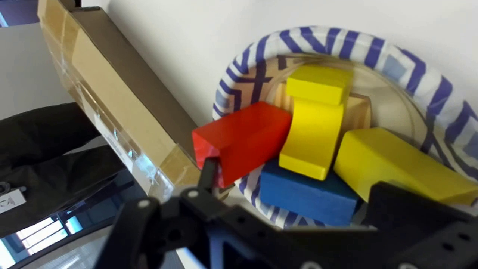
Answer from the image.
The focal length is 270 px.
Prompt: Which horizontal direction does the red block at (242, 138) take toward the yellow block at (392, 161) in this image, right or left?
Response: Right

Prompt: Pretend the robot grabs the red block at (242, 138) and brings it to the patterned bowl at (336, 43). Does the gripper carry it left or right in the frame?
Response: Right

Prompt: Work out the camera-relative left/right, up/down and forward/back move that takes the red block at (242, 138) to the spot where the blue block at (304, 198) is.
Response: 3.9 cm to the right, 3.8 cm down, 1.1 cm forward

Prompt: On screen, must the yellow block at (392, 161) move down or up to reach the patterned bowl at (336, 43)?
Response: Up

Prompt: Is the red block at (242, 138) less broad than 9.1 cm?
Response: Yes

